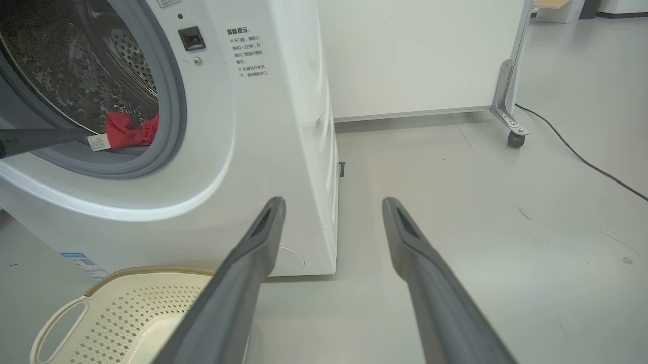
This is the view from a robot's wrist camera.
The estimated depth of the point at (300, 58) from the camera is 30.8 cm.
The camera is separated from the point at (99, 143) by 37.6 cm.
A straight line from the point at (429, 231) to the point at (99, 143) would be 63.3 cm long.
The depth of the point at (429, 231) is 54.9 cm.
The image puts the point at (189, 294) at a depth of 43.4 cm.
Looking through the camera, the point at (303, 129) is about 29.6 cm away.
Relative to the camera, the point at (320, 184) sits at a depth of 37.0 cm.
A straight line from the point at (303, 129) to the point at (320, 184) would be 9.8 cm long.
